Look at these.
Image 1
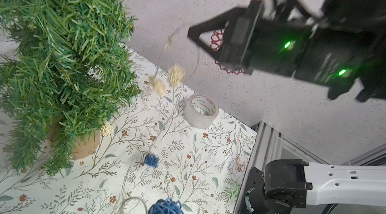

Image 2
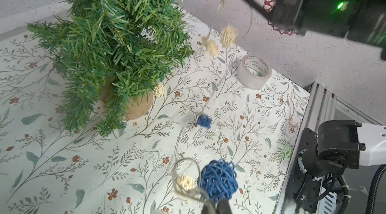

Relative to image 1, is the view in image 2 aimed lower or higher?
lower
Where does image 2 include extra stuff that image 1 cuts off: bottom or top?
bottom
